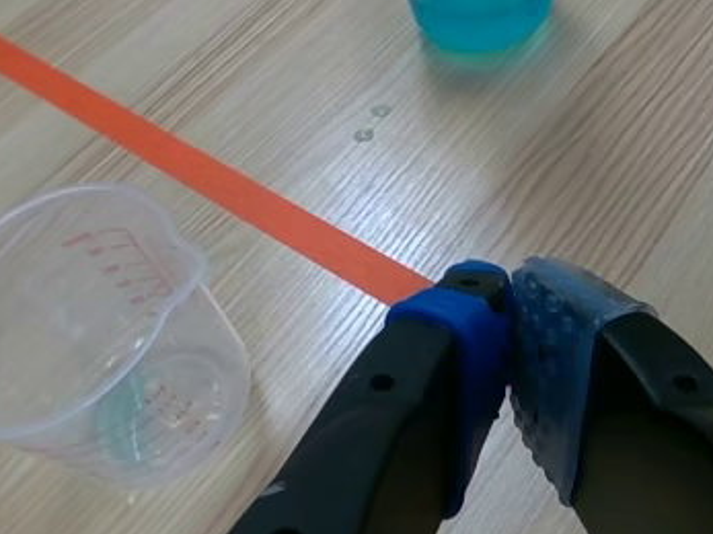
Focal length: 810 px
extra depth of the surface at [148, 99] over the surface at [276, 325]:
9.8 centimetres
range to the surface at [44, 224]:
29.8 centimetres
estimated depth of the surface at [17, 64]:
48.8 centimetres
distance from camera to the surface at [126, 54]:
47.5 centimetres
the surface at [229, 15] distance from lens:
47.9 centimetres
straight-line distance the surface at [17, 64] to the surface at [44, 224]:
23.3 centimetres
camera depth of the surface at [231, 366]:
31.7 centimetres
